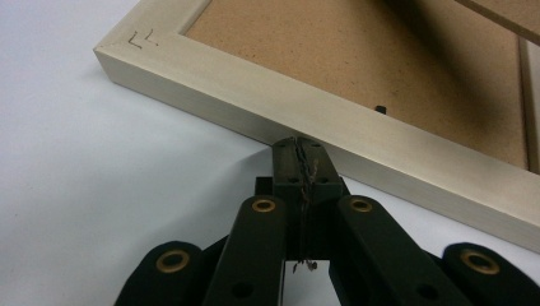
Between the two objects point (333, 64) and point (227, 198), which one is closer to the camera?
point (227, 198)

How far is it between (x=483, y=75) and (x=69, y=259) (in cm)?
27.6

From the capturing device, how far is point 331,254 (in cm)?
7.9

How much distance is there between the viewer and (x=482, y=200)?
0.134m

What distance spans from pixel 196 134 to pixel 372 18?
16.0 cm

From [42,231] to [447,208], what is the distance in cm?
19.8

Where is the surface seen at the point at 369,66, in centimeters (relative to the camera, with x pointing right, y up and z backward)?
(6.7, 5.8, -18.5)

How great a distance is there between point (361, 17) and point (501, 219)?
0.161 meters

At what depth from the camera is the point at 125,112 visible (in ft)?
0.507

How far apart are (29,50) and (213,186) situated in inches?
5.58

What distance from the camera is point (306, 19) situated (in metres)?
0.195

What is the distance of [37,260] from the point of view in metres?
0.119

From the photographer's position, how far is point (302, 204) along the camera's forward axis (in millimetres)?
79

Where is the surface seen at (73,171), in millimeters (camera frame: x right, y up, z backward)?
(-99, -9, -137)

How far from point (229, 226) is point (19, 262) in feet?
0.296

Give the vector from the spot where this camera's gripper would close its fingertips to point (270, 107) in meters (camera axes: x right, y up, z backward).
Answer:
(-0.009, 0.028, -0.010)

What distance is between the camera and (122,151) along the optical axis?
0.476 feet

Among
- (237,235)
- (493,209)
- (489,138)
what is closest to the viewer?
(237,235)

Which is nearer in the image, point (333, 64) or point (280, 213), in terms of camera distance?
point (280, 213)

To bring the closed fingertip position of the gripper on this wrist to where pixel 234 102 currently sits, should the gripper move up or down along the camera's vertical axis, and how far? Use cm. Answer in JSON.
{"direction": "up", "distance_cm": 3.0}

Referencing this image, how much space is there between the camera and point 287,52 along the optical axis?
0.571 ft

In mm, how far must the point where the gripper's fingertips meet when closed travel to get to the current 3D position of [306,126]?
21

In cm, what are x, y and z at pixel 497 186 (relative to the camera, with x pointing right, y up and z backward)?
(11.5, -1.7, -13.9)

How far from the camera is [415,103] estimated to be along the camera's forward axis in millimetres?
178

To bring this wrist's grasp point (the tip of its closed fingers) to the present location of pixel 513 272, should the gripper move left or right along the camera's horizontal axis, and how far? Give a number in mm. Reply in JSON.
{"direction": "right", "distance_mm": 38}

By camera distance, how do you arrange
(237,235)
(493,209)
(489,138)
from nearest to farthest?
(237,235) < (493,209) < (489,138)
